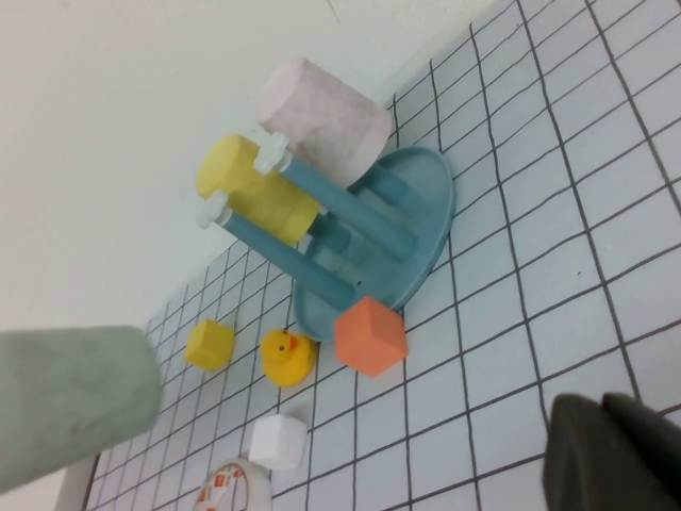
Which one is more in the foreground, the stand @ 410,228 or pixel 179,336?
stand @ 410,228

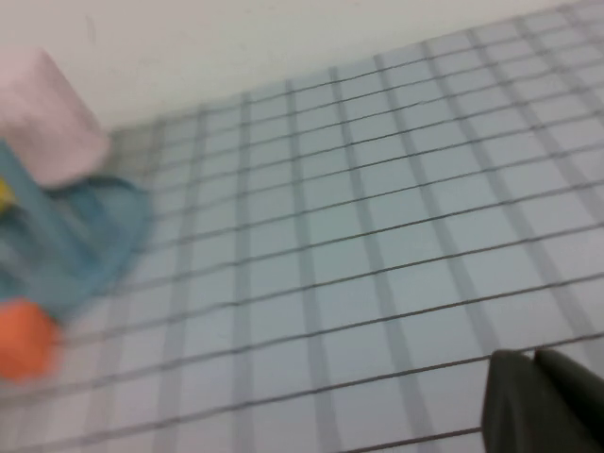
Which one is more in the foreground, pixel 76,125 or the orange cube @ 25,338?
orange cube @ 25,338

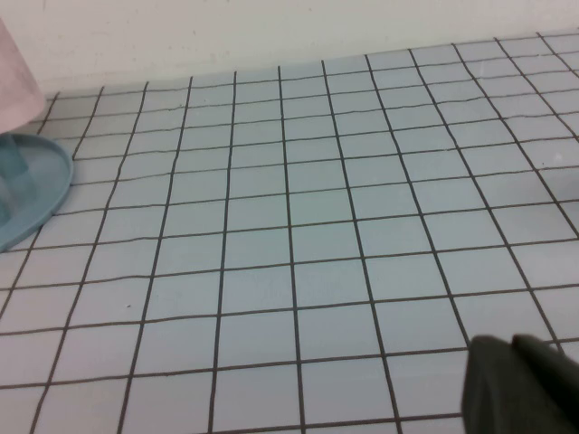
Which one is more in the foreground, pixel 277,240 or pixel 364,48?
pixel 277,240

